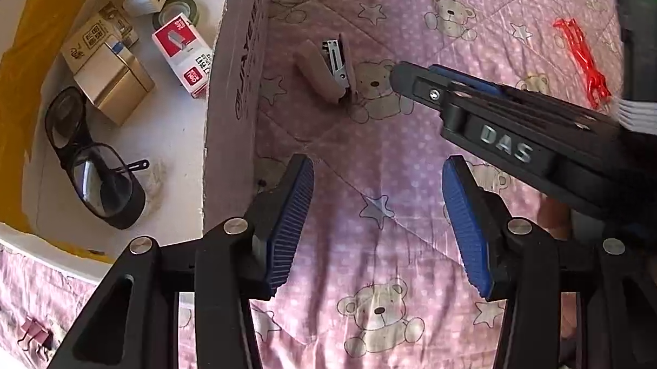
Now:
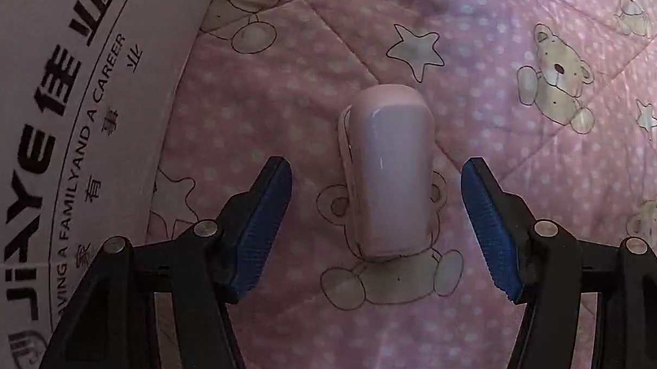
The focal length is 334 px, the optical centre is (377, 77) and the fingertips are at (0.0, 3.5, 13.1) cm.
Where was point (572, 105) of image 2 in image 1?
[461, 28]
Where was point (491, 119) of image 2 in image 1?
[413, 36]
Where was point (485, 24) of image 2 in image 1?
out of view
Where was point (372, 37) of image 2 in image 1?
[350, 9]
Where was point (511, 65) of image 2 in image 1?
[420, 13]
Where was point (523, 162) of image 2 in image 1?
[434, 54]
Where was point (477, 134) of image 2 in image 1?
[407, 44]
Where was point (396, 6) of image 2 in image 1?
out of view
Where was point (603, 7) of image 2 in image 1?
out of view
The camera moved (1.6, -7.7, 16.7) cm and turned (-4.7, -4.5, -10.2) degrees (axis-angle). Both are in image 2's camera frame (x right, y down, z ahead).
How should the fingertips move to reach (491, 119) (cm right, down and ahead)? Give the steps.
Same point in image 1: (413, 36)
Lens distortion: small
Corrected for the turn = (413, 36) rotated by (4.7, 4.5, 10.2) degrees = (450, 17)
Parallax in y = 17 - 119 = -102 px
Pixels from centre = 17 - 77 = -60 px
Depth = (focal length * move down - pixels from centre * move ahead) / parallax = (334 * (-7.7) - (-60) * 16.7) / (-102) = (-2571.8 - (-1002)) / (-102) = -1569.8 / (-102) = 15.4 cm
Right of the camera: about 5.5 cm
Down from the camera: about 2.1 cm
Offset = (right, down, depth) - fingertips = (5.5, 2.1, 15.4) - (0.0, 3.5, 13.1) = (5.5, -1.4, 2.3) cm
Between the fingers? no
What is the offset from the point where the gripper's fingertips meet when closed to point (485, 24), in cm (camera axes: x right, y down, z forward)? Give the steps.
Same point in image 1: out of view, so can't triangulate
Depth: about 17.2 cm
Right of the camera: about 5.9 cm
Down from the camera: about -2.9 cm
Offset = (right, down, depth) - fingertips = (5.9, -2.9, 17.2) - (0.0, 3.5, 13.1) = (5.9, -6.4, 4.1) cm
Between the fingers? no
